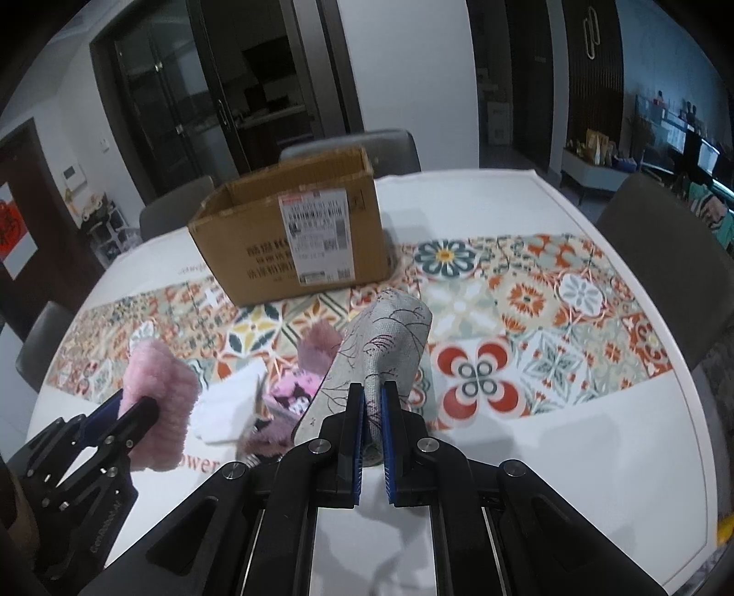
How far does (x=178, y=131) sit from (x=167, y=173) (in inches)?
13.11

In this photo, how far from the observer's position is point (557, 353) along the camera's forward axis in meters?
0.26

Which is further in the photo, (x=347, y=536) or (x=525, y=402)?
(x=525, y=402)

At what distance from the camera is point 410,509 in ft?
0.64

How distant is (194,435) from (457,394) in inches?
11.68

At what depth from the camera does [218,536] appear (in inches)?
1.56

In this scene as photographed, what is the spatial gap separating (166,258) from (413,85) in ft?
4.11

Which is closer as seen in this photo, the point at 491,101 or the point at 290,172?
the point at 290,172

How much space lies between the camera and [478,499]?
0.05 metres

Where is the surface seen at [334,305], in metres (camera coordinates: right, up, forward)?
(-0.047, 0.013, 0.362)

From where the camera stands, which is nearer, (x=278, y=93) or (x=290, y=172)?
(x=290, y=172)

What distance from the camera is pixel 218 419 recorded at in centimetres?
27.2

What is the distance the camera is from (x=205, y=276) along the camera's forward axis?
18.81 inches

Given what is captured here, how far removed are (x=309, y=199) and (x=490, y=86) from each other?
11.812ft

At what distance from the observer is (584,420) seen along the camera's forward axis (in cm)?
20.7

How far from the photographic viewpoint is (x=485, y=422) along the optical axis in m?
0.23

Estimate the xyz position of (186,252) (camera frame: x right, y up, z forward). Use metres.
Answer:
(-0.455, 0.155, 0.576)
